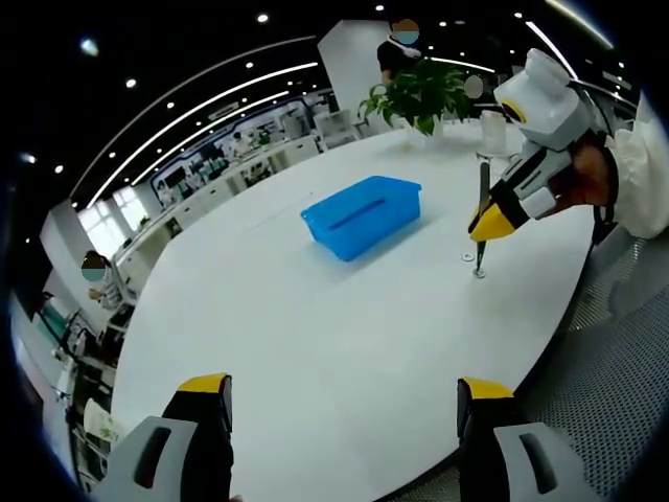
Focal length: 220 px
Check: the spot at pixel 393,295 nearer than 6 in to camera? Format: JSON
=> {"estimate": false}
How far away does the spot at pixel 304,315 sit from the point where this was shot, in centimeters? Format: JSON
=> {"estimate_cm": 25.4}
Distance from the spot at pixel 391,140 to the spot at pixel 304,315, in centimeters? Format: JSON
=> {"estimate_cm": 91.0}
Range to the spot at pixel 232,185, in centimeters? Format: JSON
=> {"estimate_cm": 243.1}
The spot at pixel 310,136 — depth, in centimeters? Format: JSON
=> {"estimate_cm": 227.5}
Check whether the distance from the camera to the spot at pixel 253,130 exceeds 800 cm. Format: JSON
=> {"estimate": false}
